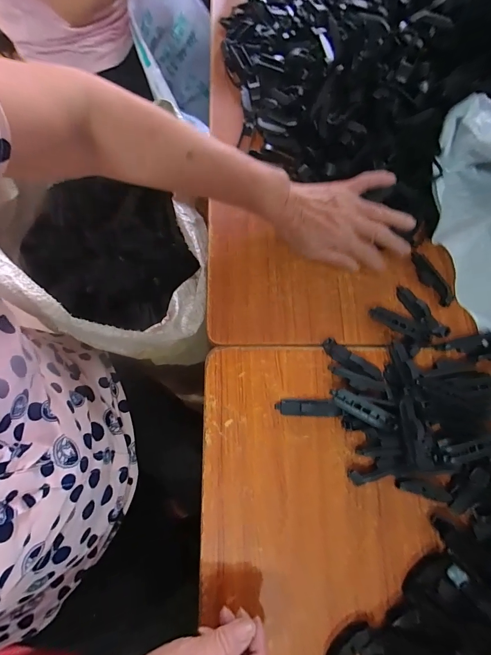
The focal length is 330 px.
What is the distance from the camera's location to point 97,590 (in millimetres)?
380

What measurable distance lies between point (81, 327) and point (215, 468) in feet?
0.67

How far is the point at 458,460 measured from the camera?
333mm

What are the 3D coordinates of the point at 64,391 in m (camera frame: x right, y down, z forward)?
(-0.189, 0.066, 0.339)

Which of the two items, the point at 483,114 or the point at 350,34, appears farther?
the point at 350,34

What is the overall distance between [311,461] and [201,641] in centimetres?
17.1

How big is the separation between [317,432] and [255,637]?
176 millimetres

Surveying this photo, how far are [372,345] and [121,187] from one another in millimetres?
432

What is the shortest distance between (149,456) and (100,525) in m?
0.13

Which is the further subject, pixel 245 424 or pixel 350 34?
pixel 350 34

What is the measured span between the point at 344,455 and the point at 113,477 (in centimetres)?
26.4

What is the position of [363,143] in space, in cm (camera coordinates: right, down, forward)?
(14.4, -22.6, 40.0)

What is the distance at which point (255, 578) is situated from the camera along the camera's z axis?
313 millimetres

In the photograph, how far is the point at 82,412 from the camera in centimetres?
35.2

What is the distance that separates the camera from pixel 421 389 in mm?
340

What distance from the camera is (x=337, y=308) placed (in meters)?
0.39

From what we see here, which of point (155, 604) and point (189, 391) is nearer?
point (155, 604)

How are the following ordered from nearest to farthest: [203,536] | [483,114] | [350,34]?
[203,536]
[483,114]
[350,34]

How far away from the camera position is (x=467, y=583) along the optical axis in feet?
1.00

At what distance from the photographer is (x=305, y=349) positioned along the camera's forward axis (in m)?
0.37

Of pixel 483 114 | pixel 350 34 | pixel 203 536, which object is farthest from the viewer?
pixel 350 34

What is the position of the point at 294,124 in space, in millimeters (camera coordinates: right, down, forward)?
(65, -267, 430)

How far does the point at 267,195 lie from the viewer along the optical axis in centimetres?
35.4
